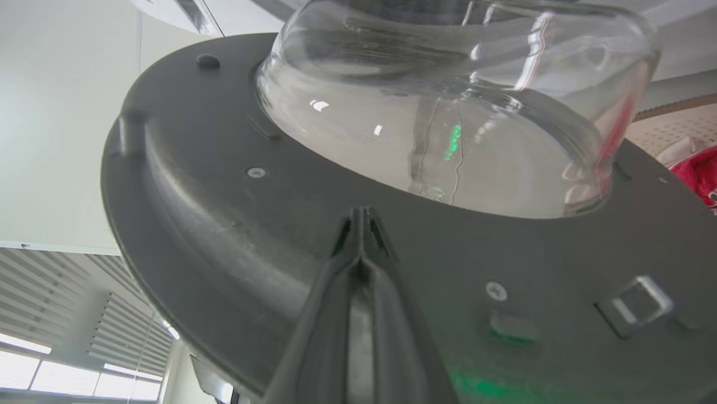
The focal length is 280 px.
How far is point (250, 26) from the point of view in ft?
1.24

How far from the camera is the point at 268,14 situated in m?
0.36
